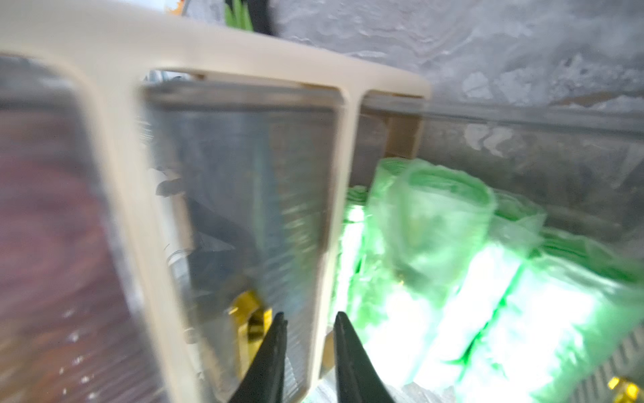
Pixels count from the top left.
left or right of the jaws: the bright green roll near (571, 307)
right

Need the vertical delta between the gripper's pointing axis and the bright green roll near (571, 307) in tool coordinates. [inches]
up by 0.7

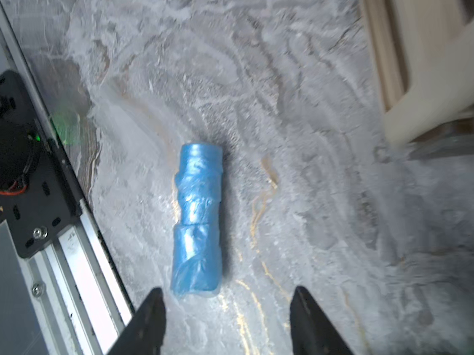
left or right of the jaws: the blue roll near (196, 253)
left

